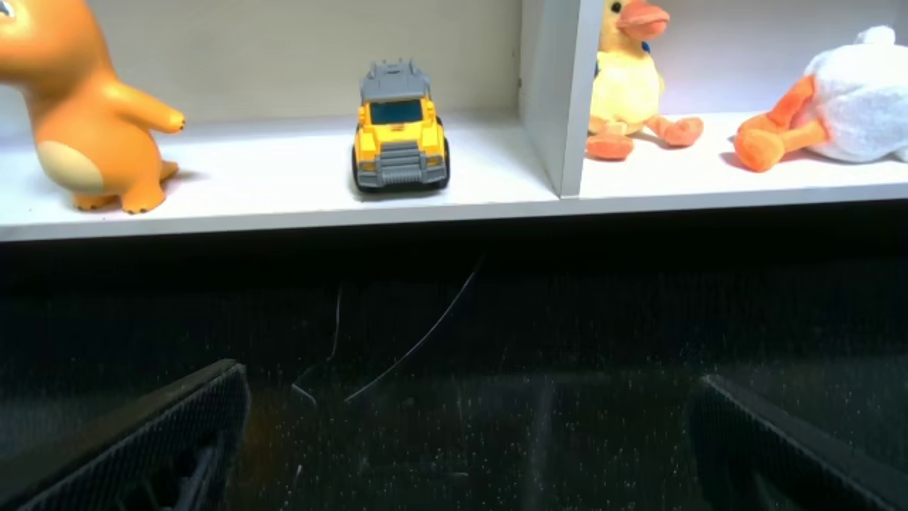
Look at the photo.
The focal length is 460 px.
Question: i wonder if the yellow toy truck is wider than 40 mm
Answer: Yes.

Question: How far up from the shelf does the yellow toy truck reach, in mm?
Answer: About 68 mm.

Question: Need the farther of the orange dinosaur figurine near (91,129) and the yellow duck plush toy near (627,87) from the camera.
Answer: The yellow duck plush toy.

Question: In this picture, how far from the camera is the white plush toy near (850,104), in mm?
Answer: About 293 mm.

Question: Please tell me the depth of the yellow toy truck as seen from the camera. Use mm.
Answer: About 272 mm.

